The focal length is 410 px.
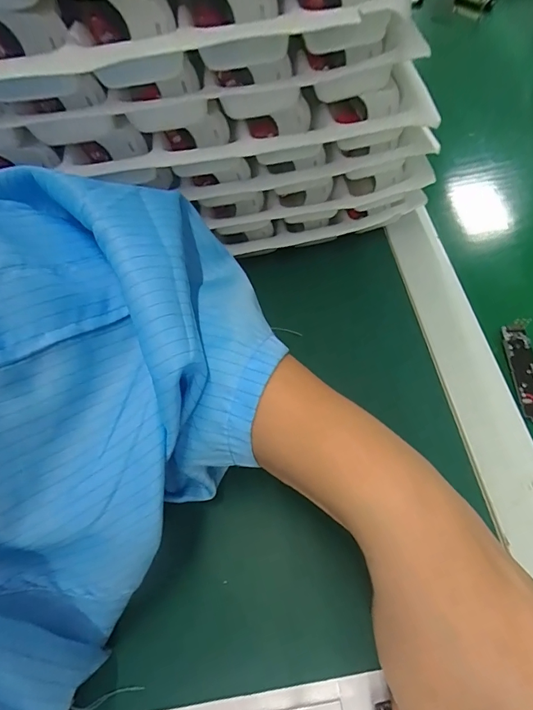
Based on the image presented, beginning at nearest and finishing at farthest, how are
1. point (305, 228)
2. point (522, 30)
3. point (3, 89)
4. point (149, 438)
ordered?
point (149, 438), point (3, 89), point (305, 228), point (522, 30)

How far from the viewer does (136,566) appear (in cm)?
17.6

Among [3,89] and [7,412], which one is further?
[3,89]

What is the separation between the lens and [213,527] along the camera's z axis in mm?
228

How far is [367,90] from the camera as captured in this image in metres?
0.230

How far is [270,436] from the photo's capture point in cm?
16.4

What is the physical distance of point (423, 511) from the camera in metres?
0.130

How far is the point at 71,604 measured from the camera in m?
0.176

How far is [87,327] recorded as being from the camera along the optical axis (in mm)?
181

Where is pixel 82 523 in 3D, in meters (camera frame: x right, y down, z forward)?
(-0.072, 0.068, 0.164)

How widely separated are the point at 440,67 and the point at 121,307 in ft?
2.491

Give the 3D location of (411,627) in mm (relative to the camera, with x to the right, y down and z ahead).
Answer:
(46, 88, 124)

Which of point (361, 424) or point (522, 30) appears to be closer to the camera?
point (361, 424)

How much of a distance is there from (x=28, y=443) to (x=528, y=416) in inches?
10.79

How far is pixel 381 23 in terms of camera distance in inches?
7.63

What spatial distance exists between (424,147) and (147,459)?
0.240 metres

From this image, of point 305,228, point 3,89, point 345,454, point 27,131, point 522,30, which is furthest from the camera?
point 522,30

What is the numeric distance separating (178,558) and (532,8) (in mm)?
900

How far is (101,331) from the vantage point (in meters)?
0.187

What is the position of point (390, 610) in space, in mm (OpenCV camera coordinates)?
(41, 85, 129)

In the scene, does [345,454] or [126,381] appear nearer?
[345,454]

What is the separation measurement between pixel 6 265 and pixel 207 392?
0.091 meters

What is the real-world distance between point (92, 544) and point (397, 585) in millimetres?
121
